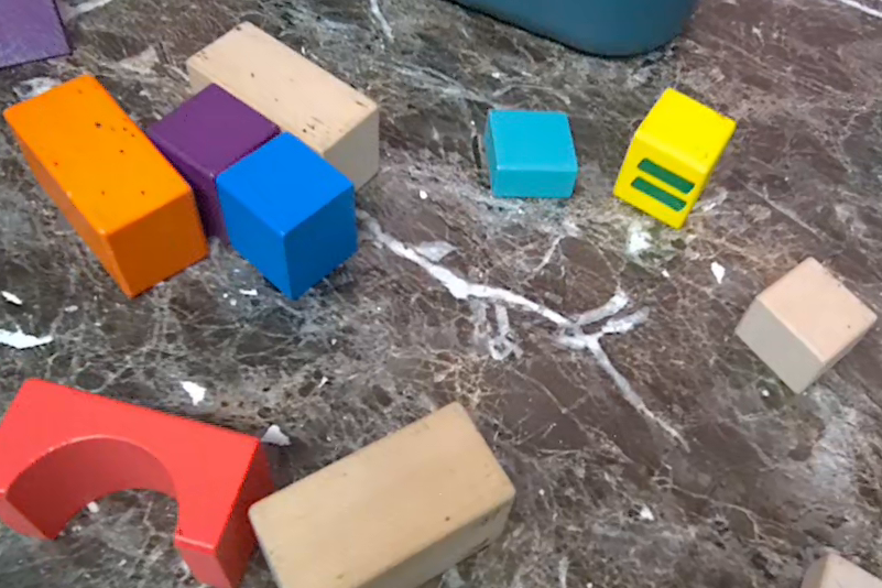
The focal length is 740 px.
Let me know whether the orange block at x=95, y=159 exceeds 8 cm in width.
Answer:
Nope
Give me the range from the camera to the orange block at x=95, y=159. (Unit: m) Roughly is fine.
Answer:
The depth is 0.22 m.
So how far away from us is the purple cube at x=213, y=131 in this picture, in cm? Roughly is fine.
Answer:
The camera is 23 cm from the purple cube at x=213, y=131.
